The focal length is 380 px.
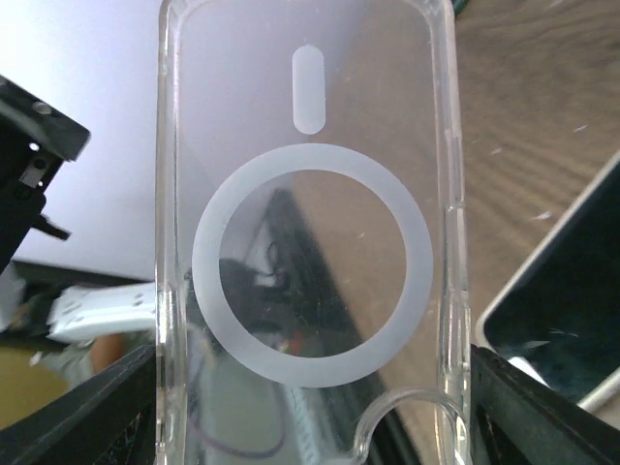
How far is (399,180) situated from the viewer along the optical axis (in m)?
0.09

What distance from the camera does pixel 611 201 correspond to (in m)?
0.20

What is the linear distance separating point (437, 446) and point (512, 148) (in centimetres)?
22.6

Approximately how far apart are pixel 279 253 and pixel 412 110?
0.159 feet

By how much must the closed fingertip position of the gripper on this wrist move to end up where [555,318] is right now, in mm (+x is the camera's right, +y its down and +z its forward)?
(138, 14, 116)

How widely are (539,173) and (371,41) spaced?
0.21 m

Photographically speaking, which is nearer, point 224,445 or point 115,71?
point 224,445

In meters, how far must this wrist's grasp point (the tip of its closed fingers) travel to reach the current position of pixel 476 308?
0.21

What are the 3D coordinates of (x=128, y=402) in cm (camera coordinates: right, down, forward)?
(-3.2, 3.0, 6.6)

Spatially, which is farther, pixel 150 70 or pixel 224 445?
pixel 150 70

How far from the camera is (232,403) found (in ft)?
0.29

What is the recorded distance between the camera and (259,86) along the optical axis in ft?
0.31

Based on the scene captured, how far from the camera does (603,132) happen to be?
0.22 meters

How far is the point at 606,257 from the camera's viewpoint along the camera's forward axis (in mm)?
195

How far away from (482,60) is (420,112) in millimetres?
282

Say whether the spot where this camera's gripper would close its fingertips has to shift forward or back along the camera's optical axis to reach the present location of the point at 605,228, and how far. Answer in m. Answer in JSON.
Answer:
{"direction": "forward", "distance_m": 0.103}

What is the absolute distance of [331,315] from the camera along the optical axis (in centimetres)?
8.8

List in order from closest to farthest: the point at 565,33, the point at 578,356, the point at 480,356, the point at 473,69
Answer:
1. the point at 480,356
2. the point at 578,356
3. the point at 565,33
4. the point at 473,69

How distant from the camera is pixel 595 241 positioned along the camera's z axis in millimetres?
201

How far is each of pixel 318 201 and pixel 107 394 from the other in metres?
0.06

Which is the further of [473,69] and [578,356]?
[473,69]

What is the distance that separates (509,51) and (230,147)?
0.977ft

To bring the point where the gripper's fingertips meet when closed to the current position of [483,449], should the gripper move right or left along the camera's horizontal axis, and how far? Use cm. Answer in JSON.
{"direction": "right", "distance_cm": 3.3}

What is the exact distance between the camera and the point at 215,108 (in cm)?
9.4

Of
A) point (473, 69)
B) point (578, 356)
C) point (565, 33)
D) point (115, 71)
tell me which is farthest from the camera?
point (115, 71)

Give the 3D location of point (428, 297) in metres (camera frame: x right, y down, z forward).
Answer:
(0.029, 0.016, 0.090)

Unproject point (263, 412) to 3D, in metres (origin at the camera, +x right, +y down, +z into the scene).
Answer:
(-0.010, 0.042, 0.087)
